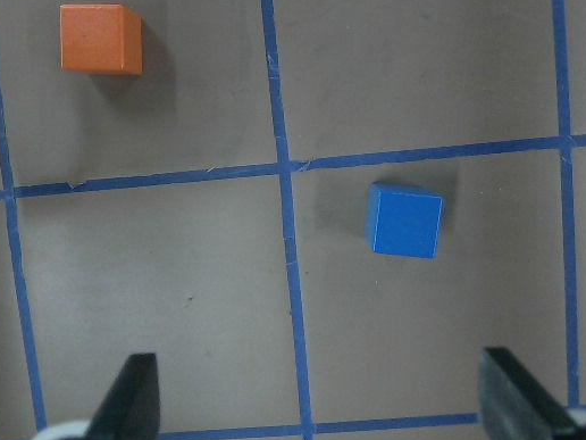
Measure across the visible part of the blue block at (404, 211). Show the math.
Real size ~ 5.2 cm
Opposite edges: (399, 254), (407, 187)
Size in the image = sqrt((407 - 399)**2 + (254 - 187)**2) = 67 px
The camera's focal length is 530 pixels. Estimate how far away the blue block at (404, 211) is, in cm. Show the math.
Depth = focal length * real size / size in the image = 530 * 5.2 / 67 = 41.1 cm
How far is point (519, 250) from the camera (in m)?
0.452
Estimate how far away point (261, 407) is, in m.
0.477
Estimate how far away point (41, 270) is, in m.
0.474
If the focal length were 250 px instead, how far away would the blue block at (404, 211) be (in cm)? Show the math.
Depth = focal length * real size / size in the image = 250 * 5.2 / 67 = 19.4 cm
